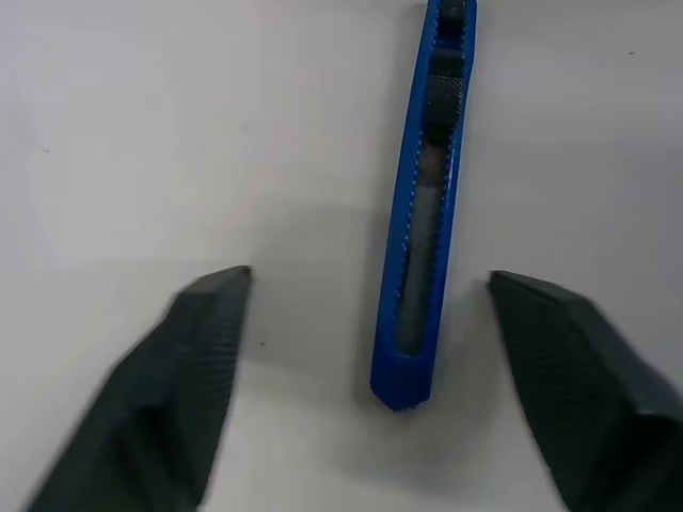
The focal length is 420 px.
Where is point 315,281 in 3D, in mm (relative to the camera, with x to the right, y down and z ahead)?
(-6, 6, 113)

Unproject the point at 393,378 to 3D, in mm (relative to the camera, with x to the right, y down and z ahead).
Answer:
(13, 28, 99)

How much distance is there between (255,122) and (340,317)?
0.065 meters

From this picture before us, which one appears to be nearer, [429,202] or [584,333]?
[584,333]

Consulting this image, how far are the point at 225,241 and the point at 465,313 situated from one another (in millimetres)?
68

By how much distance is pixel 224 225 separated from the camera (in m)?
0.120

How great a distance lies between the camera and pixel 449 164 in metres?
0.110

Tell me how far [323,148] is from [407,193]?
0.030 metres

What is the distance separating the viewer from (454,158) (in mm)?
111

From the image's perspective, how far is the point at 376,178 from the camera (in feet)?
0.389

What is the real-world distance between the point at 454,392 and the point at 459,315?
1.9 centimetres

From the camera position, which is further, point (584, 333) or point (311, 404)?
point (311, 404)

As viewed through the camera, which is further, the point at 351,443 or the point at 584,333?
the point at 351,443

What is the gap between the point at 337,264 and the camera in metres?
0.114

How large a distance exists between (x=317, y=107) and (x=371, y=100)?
0.016m

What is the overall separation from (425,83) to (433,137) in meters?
0.015

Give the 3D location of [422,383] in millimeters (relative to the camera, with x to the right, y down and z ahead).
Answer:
(19, 29, 98)

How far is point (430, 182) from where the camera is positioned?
11.1 centimetres

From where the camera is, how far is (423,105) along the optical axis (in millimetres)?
113

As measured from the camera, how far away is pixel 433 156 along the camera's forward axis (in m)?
0.113

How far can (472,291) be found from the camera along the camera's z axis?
0.354 feet
